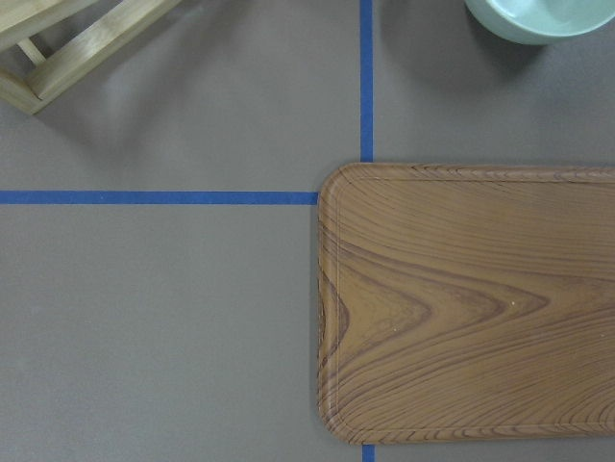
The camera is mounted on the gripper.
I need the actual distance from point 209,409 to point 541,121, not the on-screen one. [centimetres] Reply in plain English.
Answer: The distance separating point 209,409 and point 541,121 is roughly 35.0 cm.
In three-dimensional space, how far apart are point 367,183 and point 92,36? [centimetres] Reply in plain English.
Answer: Point 92,36 lies at a distance from point 367,183 of about 22.9 cm.
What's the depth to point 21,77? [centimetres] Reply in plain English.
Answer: Along the camera's viewing axis, point 21,77 is 33.7 cm out.
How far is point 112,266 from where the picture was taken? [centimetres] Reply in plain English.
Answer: The distance between the lens and point 112,266 is 34.0 cm.
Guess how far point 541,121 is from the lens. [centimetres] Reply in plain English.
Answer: The distance from the camera to point 541,121 is 36.6 cm.
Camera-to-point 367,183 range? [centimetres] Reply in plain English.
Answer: The camera sees point 367,183 at a depth of 34.3 cm.
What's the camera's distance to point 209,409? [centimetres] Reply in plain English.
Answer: Seen from the camera, point 209,409 lies at a depth of 34.2 cm.
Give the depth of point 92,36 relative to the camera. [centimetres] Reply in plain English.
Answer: The distance between the lens and point 92,36 is 32.5 cm.
